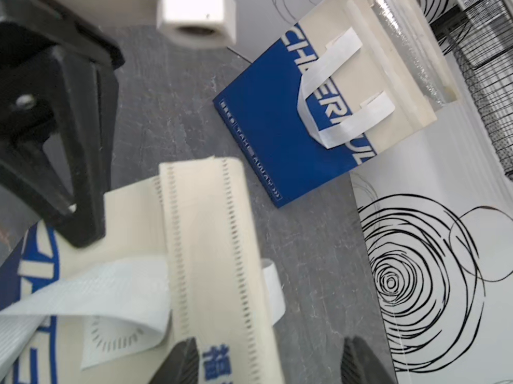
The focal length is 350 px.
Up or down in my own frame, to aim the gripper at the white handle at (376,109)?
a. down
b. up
a.
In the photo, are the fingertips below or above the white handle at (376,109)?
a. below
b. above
a.
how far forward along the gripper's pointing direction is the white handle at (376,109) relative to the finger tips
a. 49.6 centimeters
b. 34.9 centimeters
b.
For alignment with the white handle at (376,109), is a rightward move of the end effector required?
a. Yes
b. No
a.
